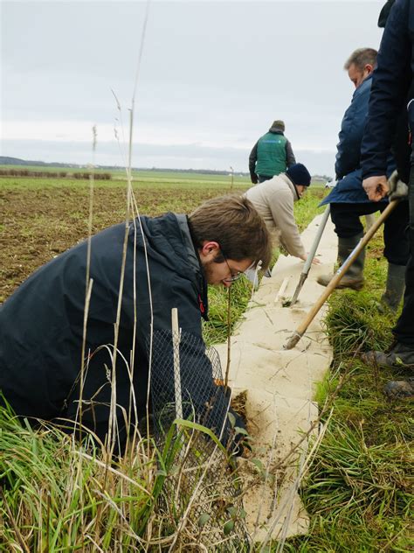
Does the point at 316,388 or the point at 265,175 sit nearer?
the point at 316,388

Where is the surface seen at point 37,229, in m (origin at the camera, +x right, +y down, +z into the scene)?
(-4.01, -1.10, 11.12)

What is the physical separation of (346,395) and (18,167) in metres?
53.5

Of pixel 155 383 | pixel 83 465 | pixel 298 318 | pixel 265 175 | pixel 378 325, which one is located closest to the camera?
pixel 83 465

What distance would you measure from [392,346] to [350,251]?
1510mm

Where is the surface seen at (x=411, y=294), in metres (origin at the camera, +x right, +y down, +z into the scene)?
(1.13, 0.10, 2.60)

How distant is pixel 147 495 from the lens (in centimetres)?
128

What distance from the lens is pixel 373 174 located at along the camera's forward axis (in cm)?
298

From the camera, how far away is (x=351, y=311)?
338 centimetres

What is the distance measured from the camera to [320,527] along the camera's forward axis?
1781 millimetres

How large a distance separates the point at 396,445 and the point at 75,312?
1486mm

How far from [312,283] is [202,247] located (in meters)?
3.10

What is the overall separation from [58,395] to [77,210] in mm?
14576

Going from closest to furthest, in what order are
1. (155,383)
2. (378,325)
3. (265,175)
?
1. (155,383)
2. (378,325)
3. (265,175)

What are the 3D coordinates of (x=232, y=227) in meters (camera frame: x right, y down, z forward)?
(0.11, -0.21, 1.99)

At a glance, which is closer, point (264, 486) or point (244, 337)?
point (264, 486)

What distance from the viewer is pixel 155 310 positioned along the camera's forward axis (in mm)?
1774

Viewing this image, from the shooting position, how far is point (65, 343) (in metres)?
1.81

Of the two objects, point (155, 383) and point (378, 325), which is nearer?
point (155, 383)

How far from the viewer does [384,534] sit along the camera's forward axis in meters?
1.69

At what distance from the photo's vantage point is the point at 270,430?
2293 millimetres

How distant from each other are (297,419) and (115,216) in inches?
516

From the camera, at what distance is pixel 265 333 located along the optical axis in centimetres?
362
